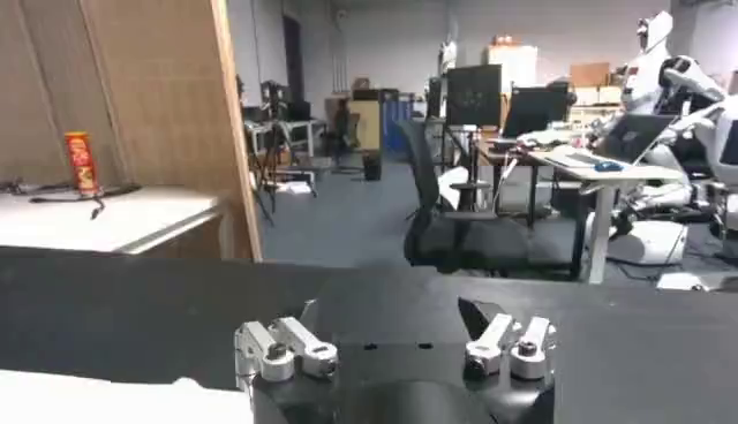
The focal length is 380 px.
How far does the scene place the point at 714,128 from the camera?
1.466m

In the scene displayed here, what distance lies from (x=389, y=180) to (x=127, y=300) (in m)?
4.886

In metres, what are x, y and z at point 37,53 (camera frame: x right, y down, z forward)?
(-1.428, -0.696, 1.589)

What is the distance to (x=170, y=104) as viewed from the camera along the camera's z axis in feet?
4.774

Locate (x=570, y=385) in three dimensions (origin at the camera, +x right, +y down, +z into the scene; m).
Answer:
(0.200, 0.170, 0.375)

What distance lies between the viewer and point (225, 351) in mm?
447

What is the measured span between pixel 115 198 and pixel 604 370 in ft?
4.710

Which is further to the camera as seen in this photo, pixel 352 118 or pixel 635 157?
pixel 352 118

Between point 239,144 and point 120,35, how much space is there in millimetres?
740

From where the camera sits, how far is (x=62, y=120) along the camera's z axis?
5.463ft

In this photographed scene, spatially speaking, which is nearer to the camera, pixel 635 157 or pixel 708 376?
pixel 708 376

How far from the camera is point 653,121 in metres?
1.528

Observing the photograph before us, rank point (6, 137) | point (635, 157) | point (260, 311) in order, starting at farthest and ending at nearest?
point (6, 137)
point (635, 157)
point (260, 311)

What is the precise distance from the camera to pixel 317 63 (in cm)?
732.8

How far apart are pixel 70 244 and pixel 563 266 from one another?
8.600ft

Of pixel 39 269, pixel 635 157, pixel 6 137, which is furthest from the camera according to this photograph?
pixel 6 137

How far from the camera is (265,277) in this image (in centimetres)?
64.1

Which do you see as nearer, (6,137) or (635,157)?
(635,157)

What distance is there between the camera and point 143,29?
53.38 inches

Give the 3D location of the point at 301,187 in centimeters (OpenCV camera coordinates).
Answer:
(-88.5, -37.0, 475.3)

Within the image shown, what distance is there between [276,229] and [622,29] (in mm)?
6540

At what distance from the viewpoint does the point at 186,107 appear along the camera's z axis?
1464 millimetres

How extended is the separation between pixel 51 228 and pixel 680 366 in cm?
127.3
